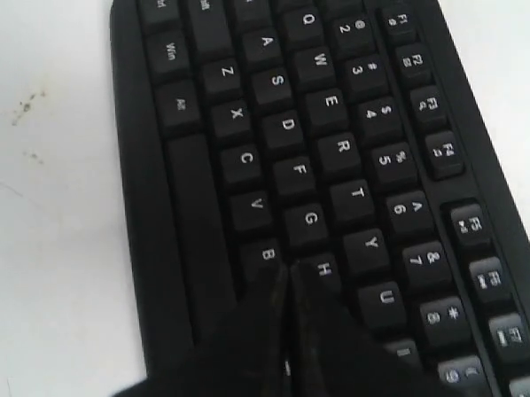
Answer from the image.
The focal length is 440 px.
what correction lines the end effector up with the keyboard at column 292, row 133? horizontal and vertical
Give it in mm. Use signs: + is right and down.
[3, -36]
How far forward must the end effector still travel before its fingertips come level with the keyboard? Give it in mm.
68
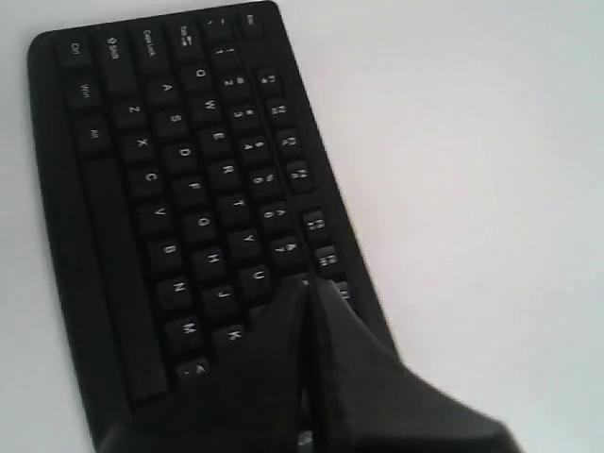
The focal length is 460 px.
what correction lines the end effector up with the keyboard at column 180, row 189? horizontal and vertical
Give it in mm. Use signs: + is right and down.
[-61, -1]
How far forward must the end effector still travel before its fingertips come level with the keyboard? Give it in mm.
122
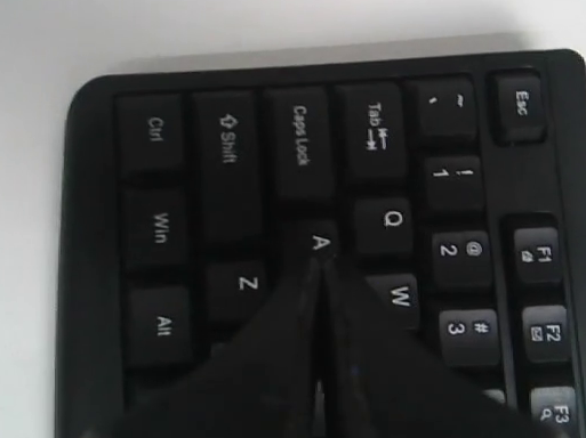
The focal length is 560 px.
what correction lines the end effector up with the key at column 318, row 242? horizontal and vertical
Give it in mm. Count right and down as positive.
[0, -7]
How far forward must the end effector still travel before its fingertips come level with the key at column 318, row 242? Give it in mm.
26
